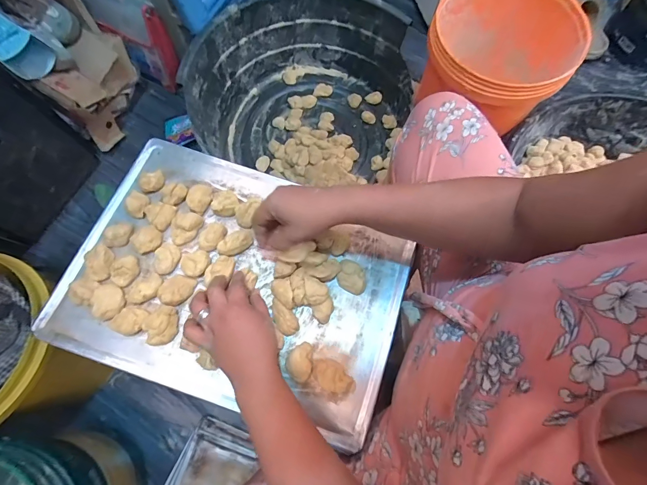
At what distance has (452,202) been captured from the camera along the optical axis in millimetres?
382

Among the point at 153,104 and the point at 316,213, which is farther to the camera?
the point at 153,104

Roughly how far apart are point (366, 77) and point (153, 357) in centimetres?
94.5

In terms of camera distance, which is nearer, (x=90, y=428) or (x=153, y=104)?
(x=90, y=428)

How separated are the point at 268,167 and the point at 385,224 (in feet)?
1.940

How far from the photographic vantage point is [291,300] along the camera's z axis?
457 mm

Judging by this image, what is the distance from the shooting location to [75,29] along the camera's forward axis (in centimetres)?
77.9

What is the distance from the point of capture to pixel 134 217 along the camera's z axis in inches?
19.60

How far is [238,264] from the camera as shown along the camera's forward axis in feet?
1.614

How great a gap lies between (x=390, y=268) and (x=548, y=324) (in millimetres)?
275

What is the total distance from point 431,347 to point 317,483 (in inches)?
6.73

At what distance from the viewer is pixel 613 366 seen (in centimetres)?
18.8

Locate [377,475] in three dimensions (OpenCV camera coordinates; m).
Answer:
(0.066, 0.284, 0.412)

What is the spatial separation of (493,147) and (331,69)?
2.260ft

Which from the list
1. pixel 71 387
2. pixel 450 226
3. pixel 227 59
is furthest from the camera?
pixel 227 59

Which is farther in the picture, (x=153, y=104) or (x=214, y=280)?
(x=153, y=104)

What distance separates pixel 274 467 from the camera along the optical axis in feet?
1.028

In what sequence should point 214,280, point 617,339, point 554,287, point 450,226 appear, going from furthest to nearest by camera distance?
point 214,280
point 450,226
point 554,287
point 617,339

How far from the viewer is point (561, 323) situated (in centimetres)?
22.3

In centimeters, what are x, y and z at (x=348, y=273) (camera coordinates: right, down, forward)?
(3.7, 4.6, 49.7)

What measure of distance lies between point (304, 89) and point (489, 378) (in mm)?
974

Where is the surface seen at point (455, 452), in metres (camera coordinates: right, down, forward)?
(0.093, 0.148, 0.238)

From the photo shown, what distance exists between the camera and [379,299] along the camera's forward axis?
48.5 centimetres
